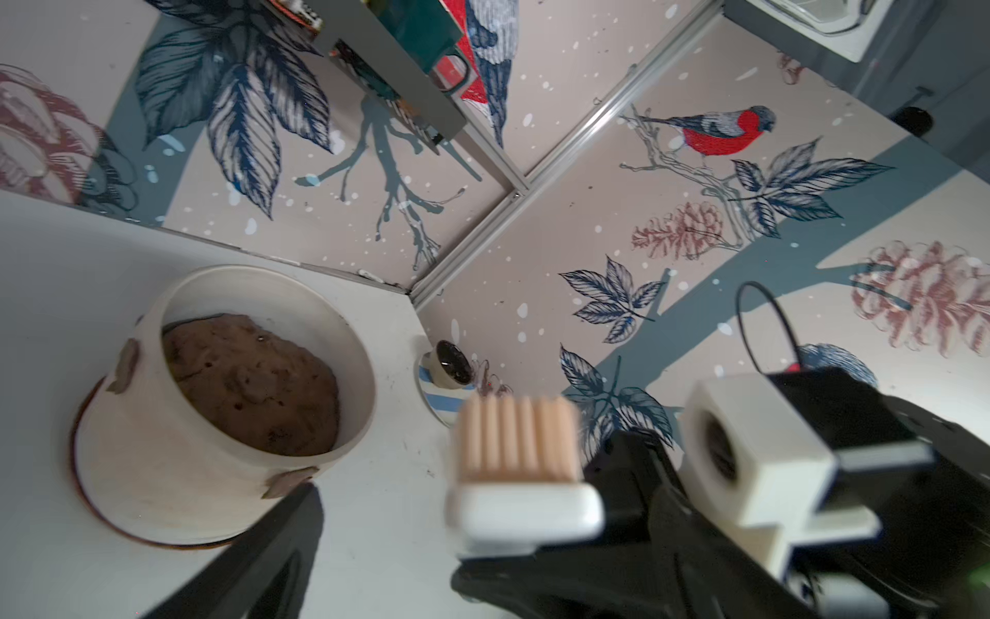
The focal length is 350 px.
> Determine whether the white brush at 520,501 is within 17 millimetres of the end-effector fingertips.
no
